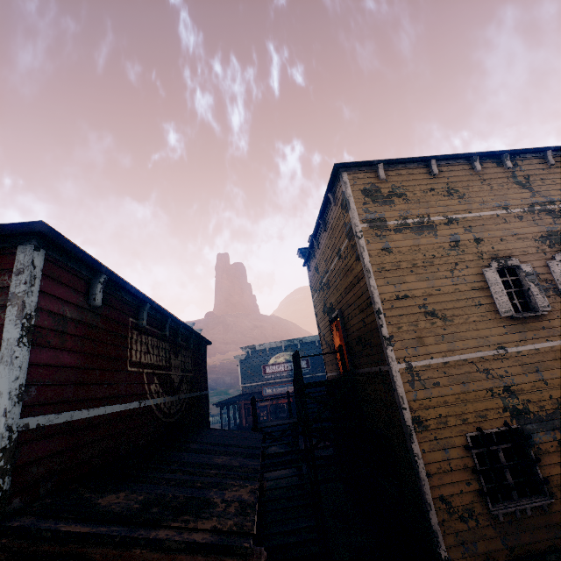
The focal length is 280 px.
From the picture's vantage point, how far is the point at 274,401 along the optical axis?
2652 centimetres

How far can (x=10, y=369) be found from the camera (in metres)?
2.86

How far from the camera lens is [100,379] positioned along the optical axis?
438 centimetres

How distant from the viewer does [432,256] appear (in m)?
8.03

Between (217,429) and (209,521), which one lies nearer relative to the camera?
(209,521)

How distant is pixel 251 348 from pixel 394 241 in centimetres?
2442

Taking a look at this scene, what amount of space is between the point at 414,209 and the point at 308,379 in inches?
927

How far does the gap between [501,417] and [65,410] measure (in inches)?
343

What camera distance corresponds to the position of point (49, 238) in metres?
3.39

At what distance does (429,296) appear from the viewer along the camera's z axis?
25.0ft

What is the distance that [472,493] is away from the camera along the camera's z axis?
241 inches

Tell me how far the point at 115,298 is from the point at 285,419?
1024 cm

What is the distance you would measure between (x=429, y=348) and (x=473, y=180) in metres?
5.86

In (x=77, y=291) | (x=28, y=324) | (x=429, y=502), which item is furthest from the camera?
(x=429, y=502)

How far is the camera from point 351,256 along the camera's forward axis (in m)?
8.82

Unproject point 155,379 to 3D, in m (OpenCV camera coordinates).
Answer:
(-2.92, 2.31, 6.57)

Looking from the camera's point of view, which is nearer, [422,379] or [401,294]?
[422,379]

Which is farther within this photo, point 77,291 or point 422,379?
point 422,379

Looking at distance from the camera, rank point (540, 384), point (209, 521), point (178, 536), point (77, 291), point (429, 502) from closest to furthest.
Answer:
point (178, 536) < point (209, 521) < point (77, 291) < point (429, 502) < point (540, 384)

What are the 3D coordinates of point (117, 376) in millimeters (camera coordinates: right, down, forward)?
(-2849, 1682, 4914)

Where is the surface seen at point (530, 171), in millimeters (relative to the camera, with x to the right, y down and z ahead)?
(8288, -3614, 9289)

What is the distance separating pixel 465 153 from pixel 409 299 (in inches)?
214

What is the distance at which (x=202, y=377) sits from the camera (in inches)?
454
